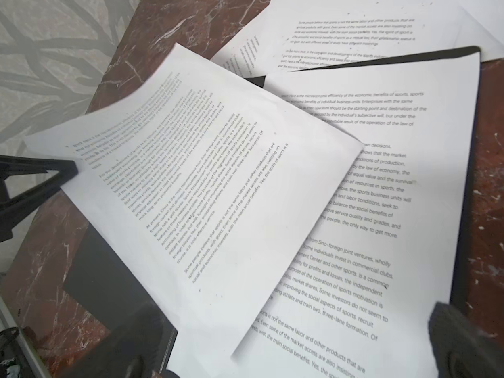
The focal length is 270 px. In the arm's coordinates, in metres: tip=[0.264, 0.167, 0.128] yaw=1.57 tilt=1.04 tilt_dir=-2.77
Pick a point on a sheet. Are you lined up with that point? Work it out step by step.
Sheet: at (212, 172)
Spot straight below the gripper: (379, 310)
Error right in the picture ≈ -0.148 m
Error up in the picture ≈ 0.120 m
Picture right, in the arm's axes = (cos(yaw), sin(yaw)) = (cos(1.57), sin(1.57)) = (0.001, 1.000)
Picture up, in the arm's axes = (-sin(yaw), cos(yaw)) = (-1.000, 0.001)
Move = error right × picture right + error up × picture up = -0.148 × (0.001, 1.000) + 0.120 × (-1.000, 0.001) = (-0.120, -0.148) m
Target = tip + move = (0.264, 0.167) + (-0.120, -0.148) = (0.144, 0.019) m
Length of the move = √((-0.120)² + (-0.148)²) = 0.191 m
Lined up (within 0.02 m)? 0.191 ≥ 0.02, so no
